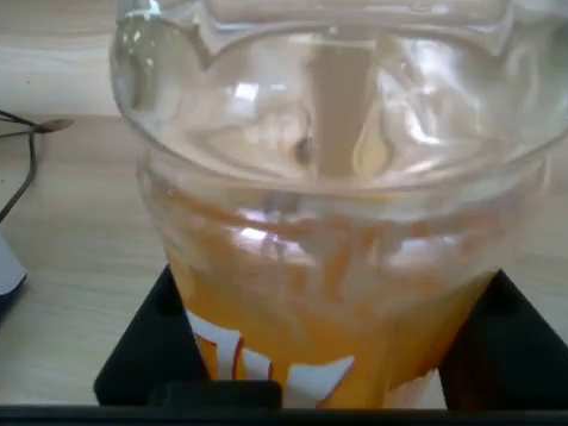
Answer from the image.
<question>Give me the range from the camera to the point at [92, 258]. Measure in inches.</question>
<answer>Around 10.7 in</answer>
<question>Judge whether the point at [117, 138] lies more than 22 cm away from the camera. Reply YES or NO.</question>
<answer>YES</answer>
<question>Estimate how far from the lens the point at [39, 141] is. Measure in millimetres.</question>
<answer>Around 468 mm</answer>
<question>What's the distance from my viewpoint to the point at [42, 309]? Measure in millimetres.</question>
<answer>Around 237 mm</answer>
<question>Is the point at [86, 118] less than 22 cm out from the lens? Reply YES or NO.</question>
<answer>NO</answer>
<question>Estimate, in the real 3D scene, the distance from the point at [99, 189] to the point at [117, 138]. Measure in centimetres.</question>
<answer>Around 12.0 cm</answer>
